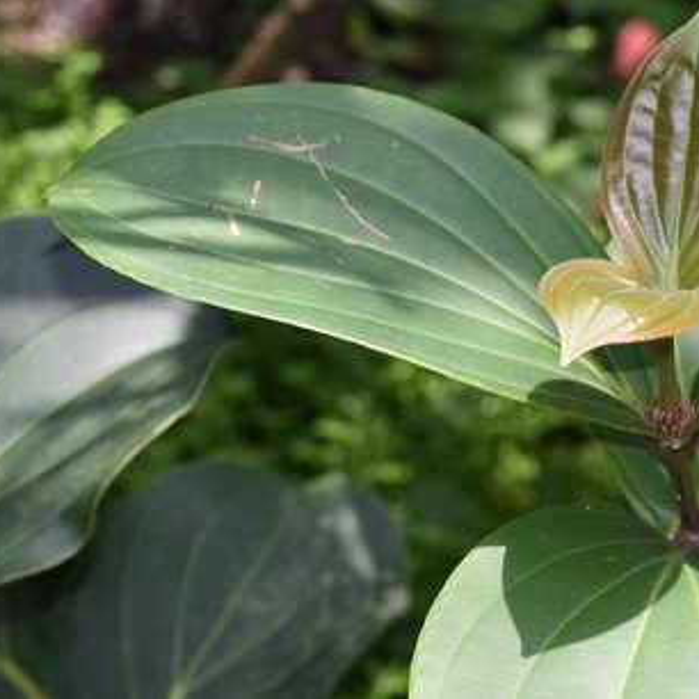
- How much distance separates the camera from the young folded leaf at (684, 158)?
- About 75.1 centimetres
